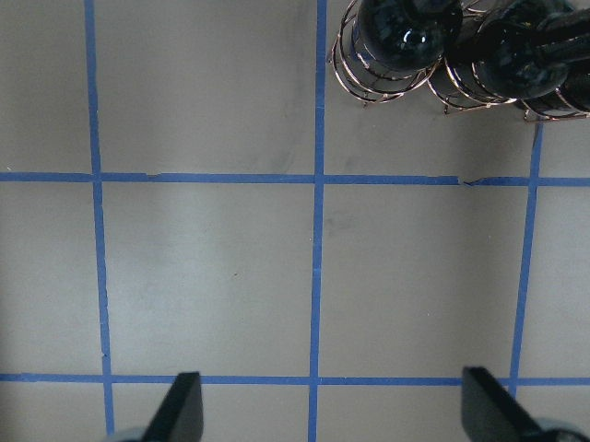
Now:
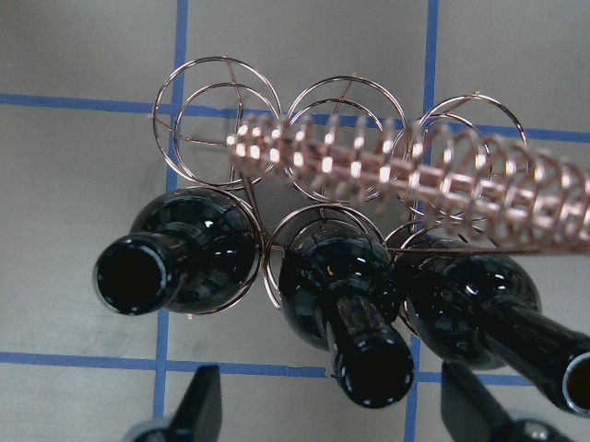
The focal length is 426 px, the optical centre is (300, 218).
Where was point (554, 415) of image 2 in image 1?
out of view
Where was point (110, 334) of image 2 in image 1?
[275, 155]
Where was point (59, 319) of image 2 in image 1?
[232, 144]
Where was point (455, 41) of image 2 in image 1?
out of view
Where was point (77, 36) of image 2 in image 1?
out of view
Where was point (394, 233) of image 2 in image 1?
hidden
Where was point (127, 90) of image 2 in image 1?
out of view
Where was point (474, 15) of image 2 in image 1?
out of view
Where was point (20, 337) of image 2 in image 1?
[200, 161]
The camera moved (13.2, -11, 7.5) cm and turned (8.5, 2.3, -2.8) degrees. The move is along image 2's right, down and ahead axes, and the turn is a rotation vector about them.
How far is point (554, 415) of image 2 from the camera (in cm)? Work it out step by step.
In image 1: out of view, so can't triangulate
Depth ≈ 41.2 cm
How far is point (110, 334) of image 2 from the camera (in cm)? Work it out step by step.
In image 1: (275, 155)
Lens distortion: small
Without the rotation = (275, 155) rotated by (-8.5, -2.3, 2.8) degrees = (260, 217)
Shift in x = 260 − 110 = 150 px
Pixels from centre = 260 − 300 = -40 px
Depth = (focal length × move right − pixels from centre × move ahead) ÷ shift = (426 × 13.2 − (-40) × 7.5) ÷ 150 = (5623.2 − (-300)) ÷ 150 = 5923.2 ÷ 150 = 39.5 cm
